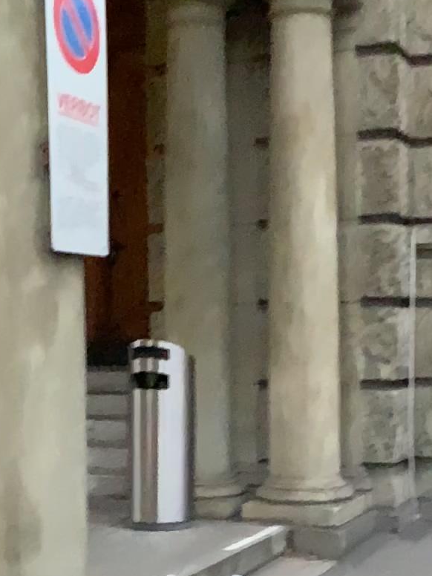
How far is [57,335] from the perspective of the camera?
393 cm

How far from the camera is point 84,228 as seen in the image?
156 inches

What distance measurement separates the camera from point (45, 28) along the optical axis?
156 inches

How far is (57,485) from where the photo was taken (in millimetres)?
3927
